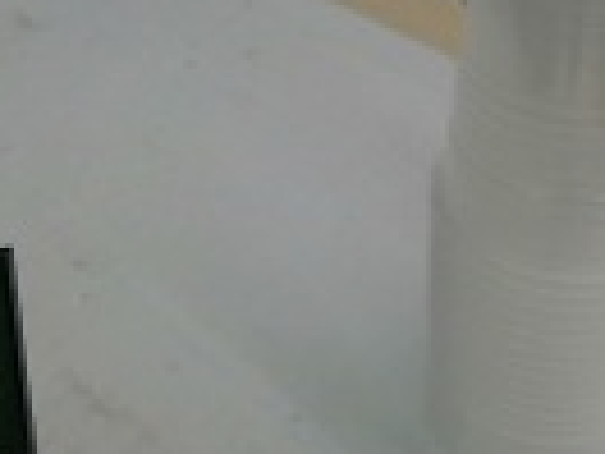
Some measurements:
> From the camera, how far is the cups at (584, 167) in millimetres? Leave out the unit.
217
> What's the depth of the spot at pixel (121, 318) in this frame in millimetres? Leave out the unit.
360
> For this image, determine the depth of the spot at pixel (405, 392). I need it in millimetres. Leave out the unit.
324
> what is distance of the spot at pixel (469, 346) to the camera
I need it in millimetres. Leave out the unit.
263
